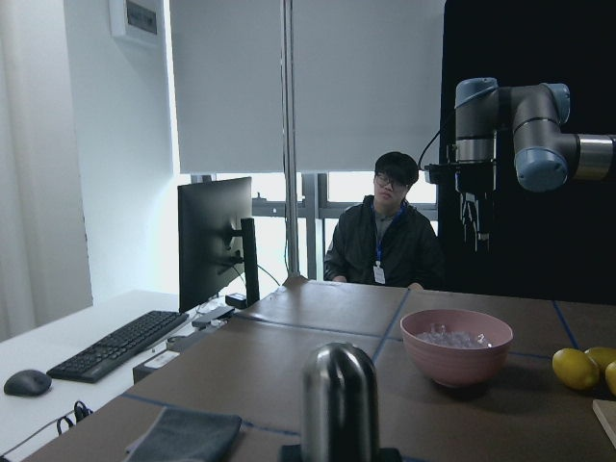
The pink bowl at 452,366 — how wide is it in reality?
17.0 centimetres.
